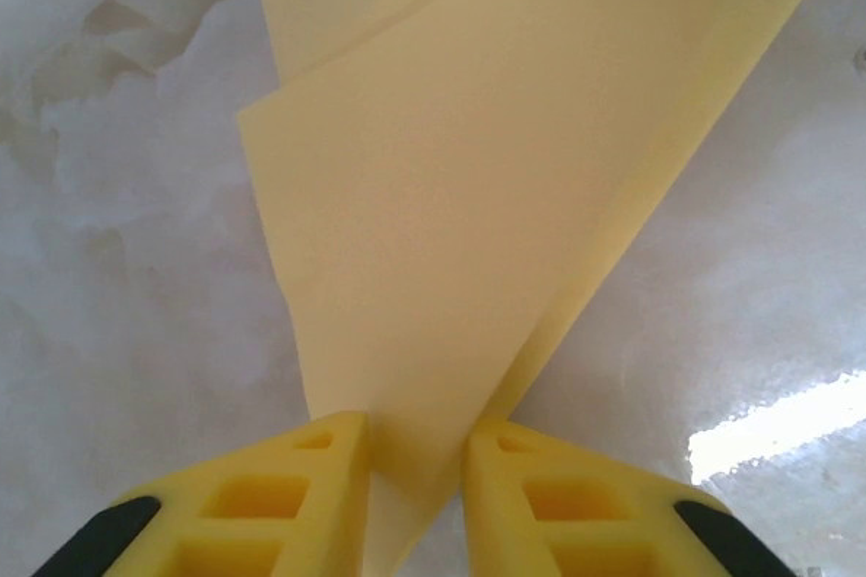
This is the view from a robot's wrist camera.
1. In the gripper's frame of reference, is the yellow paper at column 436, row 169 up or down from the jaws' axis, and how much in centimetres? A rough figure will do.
Up: 4 cm.
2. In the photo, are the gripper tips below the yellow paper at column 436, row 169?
Yes.
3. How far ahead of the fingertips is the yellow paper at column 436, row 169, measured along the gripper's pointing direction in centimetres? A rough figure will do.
~3 cm.
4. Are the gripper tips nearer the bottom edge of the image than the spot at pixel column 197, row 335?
Yes.
